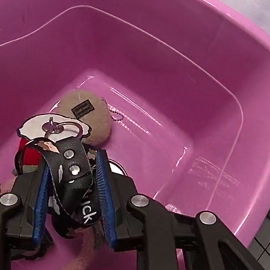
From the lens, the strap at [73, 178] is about 10.6cm away.
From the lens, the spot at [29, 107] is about 26.6cm away.
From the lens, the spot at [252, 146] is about 14.0cm away.
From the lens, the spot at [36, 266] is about 23.4cm away.
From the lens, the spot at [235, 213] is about 10.7cm away.
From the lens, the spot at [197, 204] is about 16.7cm away.
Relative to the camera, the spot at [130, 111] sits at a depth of 30.6cm.
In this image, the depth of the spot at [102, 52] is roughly 27.3cm.
